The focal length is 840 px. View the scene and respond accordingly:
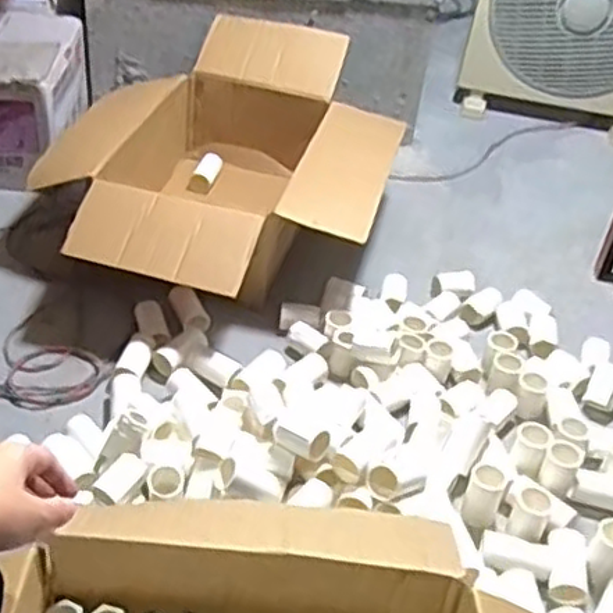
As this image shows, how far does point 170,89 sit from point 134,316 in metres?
0.412

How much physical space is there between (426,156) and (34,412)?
83.1 centimetres

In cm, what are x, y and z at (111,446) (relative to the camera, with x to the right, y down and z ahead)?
(-21.2, 15.3, 89.6)

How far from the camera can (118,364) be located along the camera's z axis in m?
1.025

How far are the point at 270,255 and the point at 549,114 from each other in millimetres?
815

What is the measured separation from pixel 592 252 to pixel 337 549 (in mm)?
770

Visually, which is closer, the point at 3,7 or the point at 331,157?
the point at 331,157

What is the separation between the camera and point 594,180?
1.467 meters

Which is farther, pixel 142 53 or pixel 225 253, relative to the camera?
pixel 142 53

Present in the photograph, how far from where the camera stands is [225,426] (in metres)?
0.906

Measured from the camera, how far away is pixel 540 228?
53.80 inches

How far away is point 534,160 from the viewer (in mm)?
1513

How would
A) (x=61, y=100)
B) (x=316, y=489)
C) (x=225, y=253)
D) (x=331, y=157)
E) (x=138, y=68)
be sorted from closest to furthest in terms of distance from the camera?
(x=316, y=489) < (x=225, y=253) < (x=331, y=157) < (x=61, y=100) < (x=138, y=68)

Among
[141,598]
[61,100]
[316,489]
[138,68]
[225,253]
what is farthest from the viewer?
[138,68]

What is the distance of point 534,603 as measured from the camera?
0.828m

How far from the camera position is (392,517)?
782 millimetres

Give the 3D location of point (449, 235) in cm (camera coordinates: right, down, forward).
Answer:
(22.0, -11.0, 132.4)

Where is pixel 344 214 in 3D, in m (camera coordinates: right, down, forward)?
(0.048, -0.119, 1.097)

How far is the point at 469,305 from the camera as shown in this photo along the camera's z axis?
1.178m

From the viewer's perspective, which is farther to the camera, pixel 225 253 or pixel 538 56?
pixel 538 56

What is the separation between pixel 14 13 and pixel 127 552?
100.3cm

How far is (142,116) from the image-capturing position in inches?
48.81

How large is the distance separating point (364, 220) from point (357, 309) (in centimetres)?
12.1
